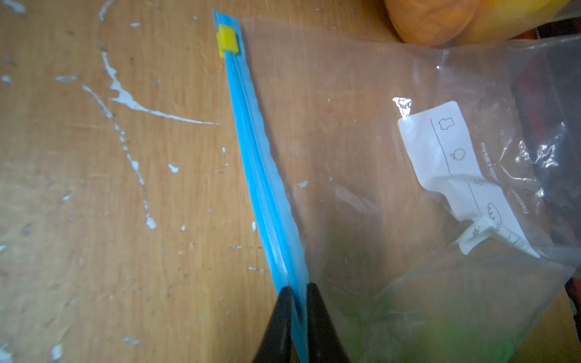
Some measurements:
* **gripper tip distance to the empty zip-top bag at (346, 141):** 95 mm
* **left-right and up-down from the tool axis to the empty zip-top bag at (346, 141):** right by 35 mm, up by 48 mm
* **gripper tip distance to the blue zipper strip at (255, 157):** 68 mm
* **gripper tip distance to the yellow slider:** 134 mm
